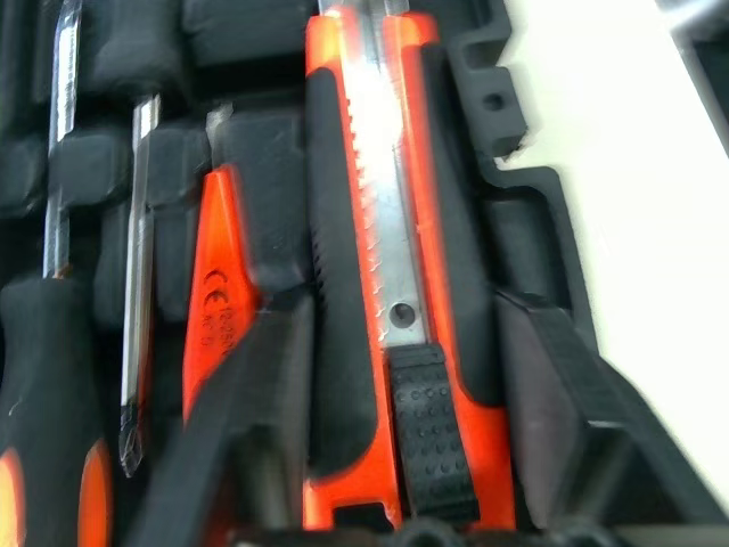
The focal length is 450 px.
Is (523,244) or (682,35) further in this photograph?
(682,35)

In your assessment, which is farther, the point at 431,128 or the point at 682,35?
the point at 682,35

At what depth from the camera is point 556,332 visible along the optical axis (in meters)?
0.081

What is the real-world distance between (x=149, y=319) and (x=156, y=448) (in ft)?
0.098

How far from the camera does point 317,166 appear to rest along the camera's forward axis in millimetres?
105

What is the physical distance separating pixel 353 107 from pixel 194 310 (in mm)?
61

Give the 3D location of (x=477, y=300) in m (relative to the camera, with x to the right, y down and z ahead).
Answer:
(0.025, 0.006, 0.102)

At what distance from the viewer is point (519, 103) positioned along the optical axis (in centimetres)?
10.6

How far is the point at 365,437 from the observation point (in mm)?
90

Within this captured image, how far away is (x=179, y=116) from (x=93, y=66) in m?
0.025

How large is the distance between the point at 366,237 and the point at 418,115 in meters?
0.032

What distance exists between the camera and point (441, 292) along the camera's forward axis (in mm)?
102

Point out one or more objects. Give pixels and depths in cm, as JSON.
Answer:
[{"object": "black-and-orange utility knife", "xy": [393, 286], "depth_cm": 10.6}]

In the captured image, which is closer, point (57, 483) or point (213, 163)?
point (57, 483)

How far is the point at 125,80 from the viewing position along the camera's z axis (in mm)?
119

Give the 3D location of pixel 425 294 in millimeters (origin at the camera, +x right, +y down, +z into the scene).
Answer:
(14, 5, 104)

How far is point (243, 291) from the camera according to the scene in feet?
0.335

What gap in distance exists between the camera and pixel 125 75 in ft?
0.389
